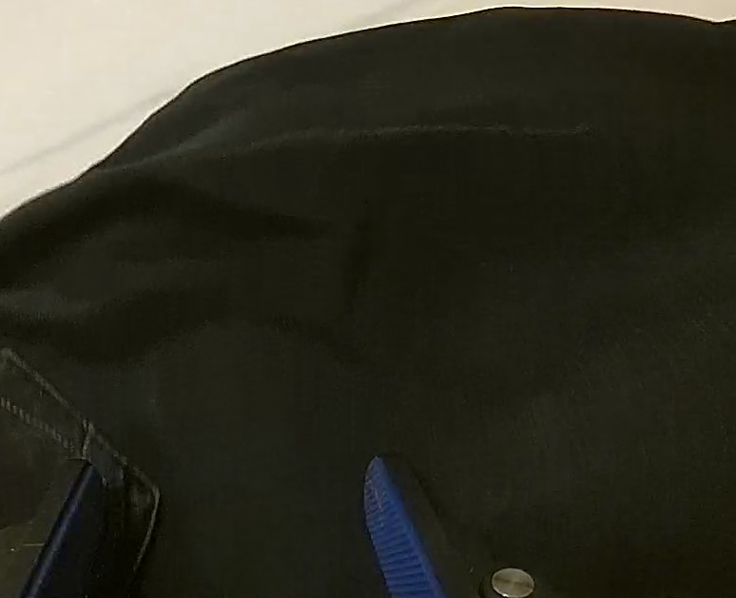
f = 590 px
How far is it from the point at (322,360) over to the point at (245,239)?
[1] 0.041m
[2] 0.020m
Answer: 1
How far is it from the point at (203,505) over to the point at (71,382)?
[1] 0.090m
[2] 0.052m
Answer: 2
How far is it from the point at (188,538) over to the point at (67,104)?
[1] 0.267m
[2] 0.475m
Answer: 1
Please report the distance between the lens and the point at (27,128).
[1] 0.140m
[2] 0.070m
[3] 0.278m
Answer: 3
Say the depth of the point at (322,360).
[1] 0.146m
[2] 0.035m
[3] 0.071m
[4] 0.017m
Answer: 1
